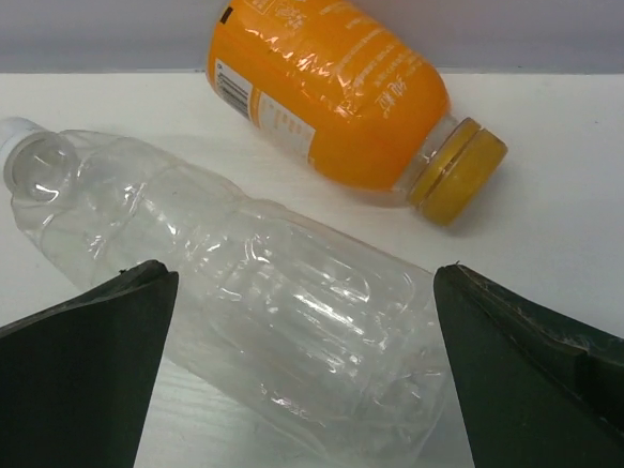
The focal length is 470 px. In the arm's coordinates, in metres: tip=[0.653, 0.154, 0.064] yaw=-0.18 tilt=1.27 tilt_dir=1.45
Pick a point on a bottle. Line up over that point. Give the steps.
Bottle: pixel (305, 329)
Spot straight below the gripper: (324, 299)
Offset right in the image ~ -0.008 m
Offset up in the image ~ -0.011 m
Image right, in the arm's axes = (cos(yaw), sin(yaw)) = (cos(-0.18), sin(-0.18)) = (0.984, -0.179)
Image up, in the arm's axes = (-sin(yaw), cos(yaw)) = (0.179, 0.984)
Move = offset right * image right + offset up * image up = -0.008 * (0.984, -0.179) + (-0.011) * (0.179, 0.984) = (-0.010, -0.009) m
New position = tip + move = (0.653, 0.154) + (-0.010, -0.009) = (0.643, 0.145) m
Distance to move = sqrt((-0.010)**2 + (-0.009)**2) = 0.013 m
Lined up before the move (within 0.02 m)? 0.013 < 0.02, so yes
